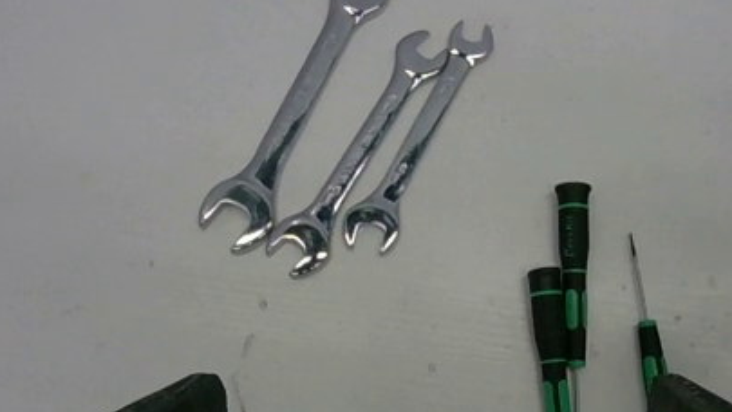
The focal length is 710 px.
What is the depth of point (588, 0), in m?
0.411
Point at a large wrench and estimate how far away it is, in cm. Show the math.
Pixel: (306, 230)
Endpoints: (299, 246), (426, 58)
Size in pixels = √((426 - 299)² + (246 - 58)²) = 227 px
True size ≈ 12.8 cm
Distance from the camera = focal length × true size / size in pixels = 710 × 12.8 / 227 = 40.0 cm
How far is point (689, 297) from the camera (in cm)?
38.1
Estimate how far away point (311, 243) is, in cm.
36.6
